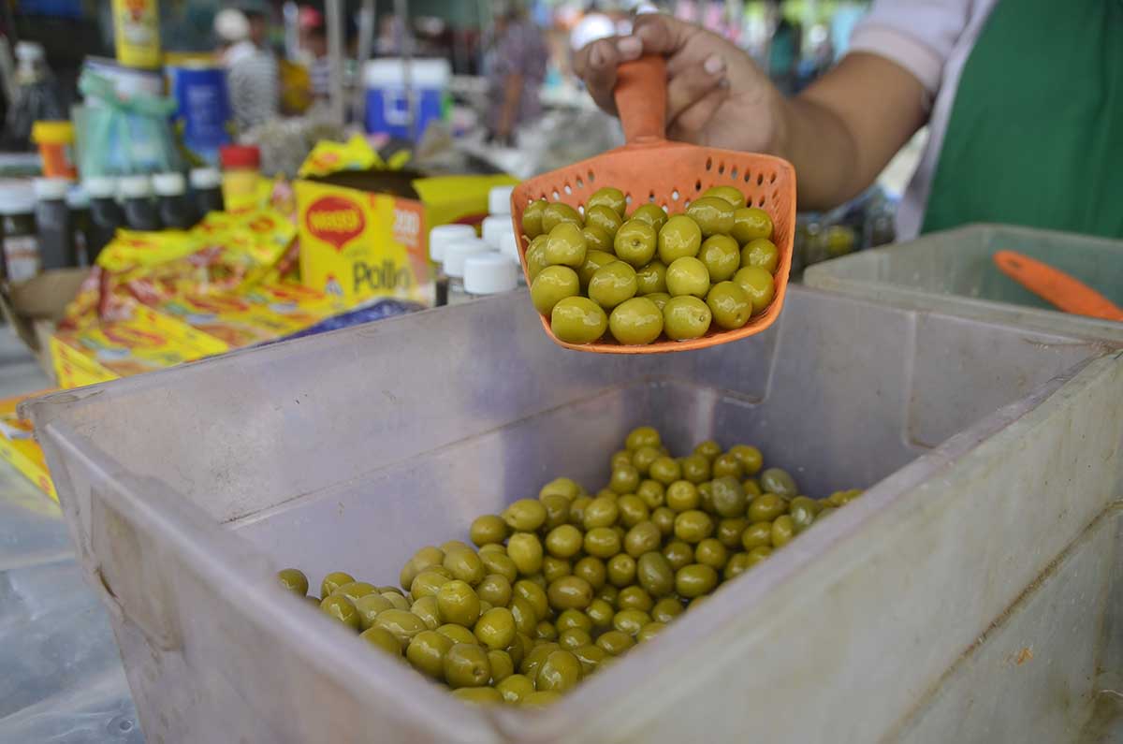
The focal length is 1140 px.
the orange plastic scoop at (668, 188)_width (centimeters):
12
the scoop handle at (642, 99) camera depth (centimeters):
61
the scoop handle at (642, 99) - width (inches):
1
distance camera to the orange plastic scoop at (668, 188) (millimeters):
581
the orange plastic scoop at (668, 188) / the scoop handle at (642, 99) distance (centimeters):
6
